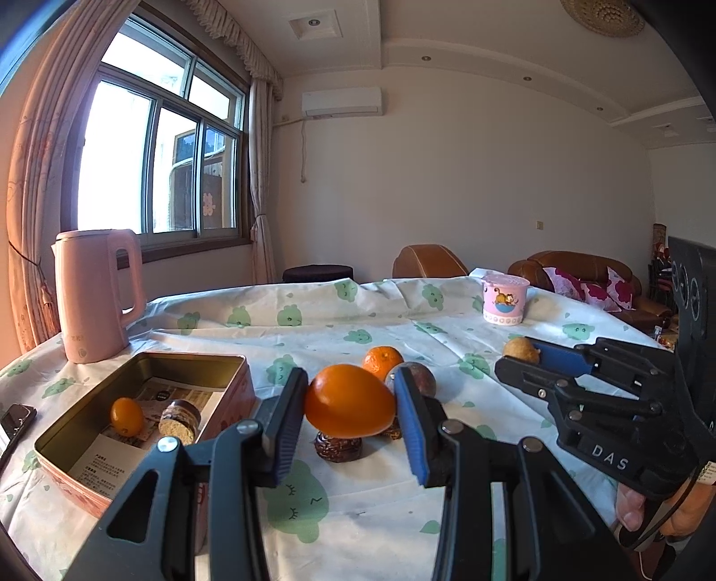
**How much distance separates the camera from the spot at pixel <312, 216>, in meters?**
2.581

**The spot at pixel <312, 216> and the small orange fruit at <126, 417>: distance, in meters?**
2.611

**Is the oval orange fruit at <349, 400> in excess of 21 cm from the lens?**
No

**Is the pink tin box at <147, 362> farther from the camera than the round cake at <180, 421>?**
Yes

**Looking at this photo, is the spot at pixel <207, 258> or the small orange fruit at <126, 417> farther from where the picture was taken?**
spot at pixel <207, 258>

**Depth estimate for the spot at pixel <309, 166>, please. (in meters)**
2.447

